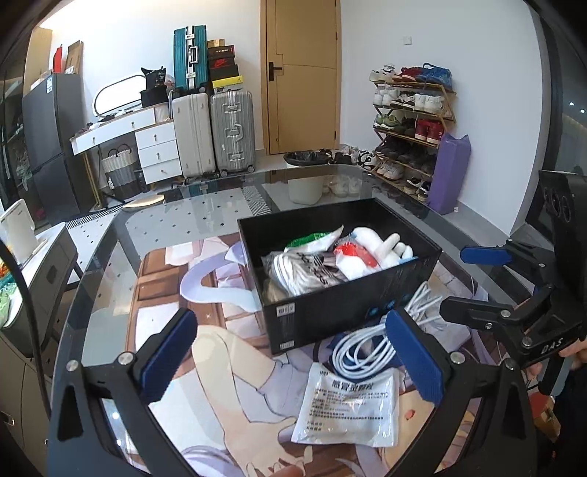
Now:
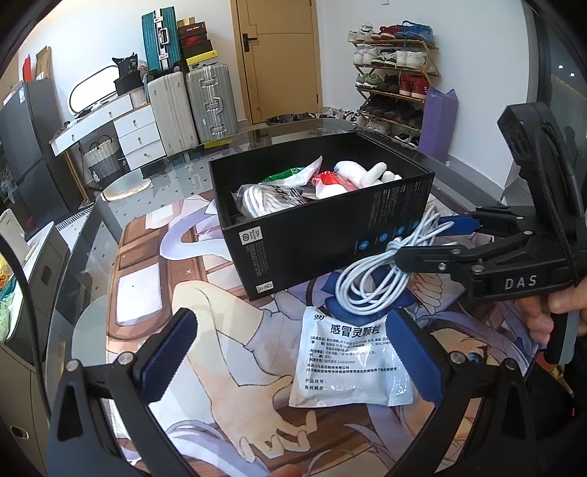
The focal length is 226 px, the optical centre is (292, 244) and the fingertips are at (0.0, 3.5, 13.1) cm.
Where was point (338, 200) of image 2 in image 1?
[356, 282]
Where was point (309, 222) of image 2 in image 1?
[333, 299]
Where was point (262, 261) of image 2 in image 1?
[289, 327]
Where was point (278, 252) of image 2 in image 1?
[303, 321]
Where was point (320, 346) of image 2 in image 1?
[322, 396]
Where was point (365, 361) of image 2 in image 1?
[357, 411]
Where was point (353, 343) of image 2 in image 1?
[349, 396]
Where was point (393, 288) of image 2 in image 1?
[383, 356]
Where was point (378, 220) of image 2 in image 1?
[389, 292]
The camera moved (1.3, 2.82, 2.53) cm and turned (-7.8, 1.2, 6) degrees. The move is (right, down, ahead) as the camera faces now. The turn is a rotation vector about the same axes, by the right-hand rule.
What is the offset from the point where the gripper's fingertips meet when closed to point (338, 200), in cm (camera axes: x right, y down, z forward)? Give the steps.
Same point in image 1: (356, 282)
Lens distortion: small
With the camera's turn undone = (356, 282) rotated by (7.8, -1.2, -6) degrees = (352, 244)
Shift in y = 244 - 200 = 44 px
Pixels from centre = 244 - 244 = 0 px
Depth = (focal length × move down - pixels from centre × move ahead) / shift = (226 × 2.82 - 0 × 2.53) / 44 = (637.32 - 0) / 44 = 637.32 / 44 = 14.5 cm
Right of the camera ≈ 3.1 cm
Down from the camera ≈ -2.8 cm
From the fingertips = (right, down, depth) - fingertips = (3.1, -2.8, 14.5) - (0.0, 3.5, 13.1) = (3.1, -6.3, 1.4) cm
Between the fingers? no
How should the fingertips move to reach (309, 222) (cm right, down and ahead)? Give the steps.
Same point in image 1: (333, 299)
Lens distortion: small
With the camera's turn undone = (333, 299) rotated by (7.8, -1.2, -6) degrees = (331, 263)
Shift in y = 263 - 222 = 41 px
Pixels from centre = 263 - 244 = 19 px
Depth = (focal length × move down - pixels from centre × move ahead) / shift = (226 × 2.82 - 19 × 2.53) / 41 = (637.32 - 48.07) / 41 = 589.25 / 41 = 14.4 cm
Right of the camera = (x - centre x) × depth / focal length = (309 - 292) × 14.4 / 226 = 1.1 cm
Down from the camera = (y - centre y) × depth / focal length = (222 - 244) × 14.4 / 226 = -1.4 cm
From the fingertips = (right, down, depth) - fingertips = (1.1, -1.4, 14.4) - (0.0, 3.5, 13.1) = (1.1, -4.9, 1.3) cm
Between the fingers? no
